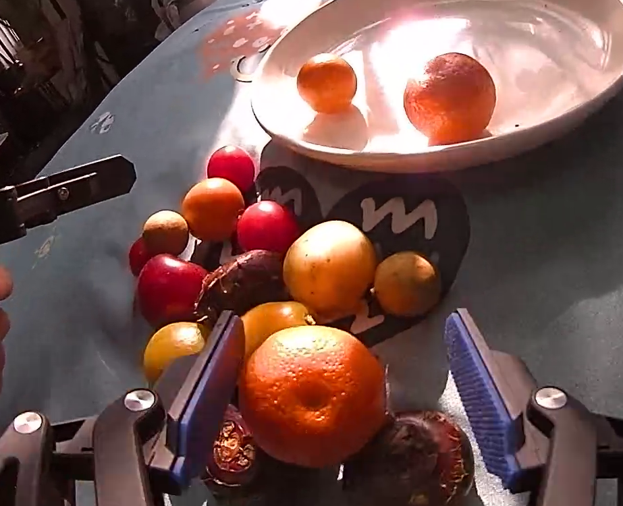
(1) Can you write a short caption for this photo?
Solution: A gripper reaches toward a pile of colorful fruits and vegetables on a cloth-covered table.
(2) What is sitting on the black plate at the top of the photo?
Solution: The plate is white rather than black, and it holds two round orange fruits.
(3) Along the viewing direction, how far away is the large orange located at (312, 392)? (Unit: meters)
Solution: 0.111 m
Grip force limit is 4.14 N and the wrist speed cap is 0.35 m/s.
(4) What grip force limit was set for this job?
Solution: The grip force limit is 4.14 N.
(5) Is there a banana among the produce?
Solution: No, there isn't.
